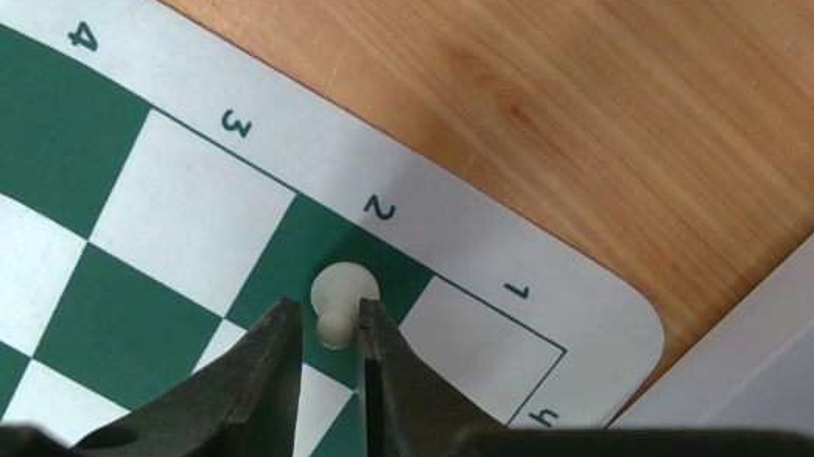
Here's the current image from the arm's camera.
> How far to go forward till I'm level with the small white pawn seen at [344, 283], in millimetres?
8 mm more.
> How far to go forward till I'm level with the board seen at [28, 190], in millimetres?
25 mm more.
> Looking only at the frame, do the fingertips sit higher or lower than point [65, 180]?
In the frame, the fingertips appear lower than point [65, 180].
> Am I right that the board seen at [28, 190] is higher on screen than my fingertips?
Yes.
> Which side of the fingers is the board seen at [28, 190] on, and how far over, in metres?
About 0.070 m to the left.
